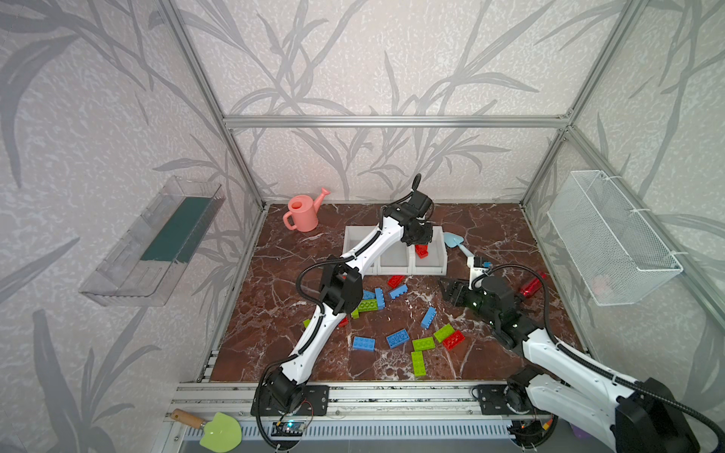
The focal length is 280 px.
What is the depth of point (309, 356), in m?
0.648
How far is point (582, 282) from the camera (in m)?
0.770
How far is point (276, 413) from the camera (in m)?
0.728
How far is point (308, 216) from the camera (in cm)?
108.2
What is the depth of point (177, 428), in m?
0.714
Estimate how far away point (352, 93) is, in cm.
90.6
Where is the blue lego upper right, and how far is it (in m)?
(403, 289), 0.936 m
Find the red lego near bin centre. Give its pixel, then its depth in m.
(395, 281), 0.956 m
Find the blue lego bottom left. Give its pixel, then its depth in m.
(359, 343), 0.835 m
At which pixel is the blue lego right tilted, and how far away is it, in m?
(430, 314), 0.878 m
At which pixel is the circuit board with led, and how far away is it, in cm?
(280, 429), 72.8 cm
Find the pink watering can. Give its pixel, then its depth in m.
(304, 211), 1.056 m
